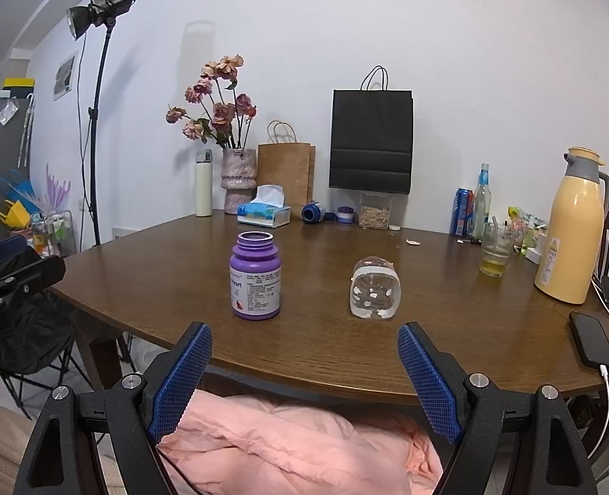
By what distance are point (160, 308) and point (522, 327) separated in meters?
0.51

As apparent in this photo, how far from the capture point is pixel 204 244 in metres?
0.61

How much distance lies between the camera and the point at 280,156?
0.93 meters

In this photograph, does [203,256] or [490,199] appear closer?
[203,256]

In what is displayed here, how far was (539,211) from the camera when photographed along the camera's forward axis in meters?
0.75

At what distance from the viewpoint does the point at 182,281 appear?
1.365 feet

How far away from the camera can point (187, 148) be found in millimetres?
1060

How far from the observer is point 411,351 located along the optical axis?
0.10 m

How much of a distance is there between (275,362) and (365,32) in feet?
3.40

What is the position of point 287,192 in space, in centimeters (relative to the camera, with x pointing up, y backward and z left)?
(18.7, -93.2, 5.7)

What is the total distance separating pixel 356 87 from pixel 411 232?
1.729 feet

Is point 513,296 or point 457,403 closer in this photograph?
point 457,403

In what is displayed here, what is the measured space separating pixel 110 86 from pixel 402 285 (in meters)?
1.69

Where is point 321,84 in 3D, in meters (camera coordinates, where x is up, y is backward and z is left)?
(0.572, -0.858, -0.059)

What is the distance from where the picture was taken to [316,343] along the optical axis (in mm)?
290

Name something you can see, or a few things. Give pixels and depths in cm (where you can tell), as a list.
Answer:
- purple open bottle (255, 276): 31.0 cm
- phone (590, 341)
- yellow thermos (574, 230)
- clear glass cup (375, 288)
- brown table (319, 348): 28.3 cm

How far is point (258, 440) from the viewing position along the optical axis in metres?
0.21

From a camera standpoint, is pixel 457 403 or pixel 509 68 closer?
pixel 457 403
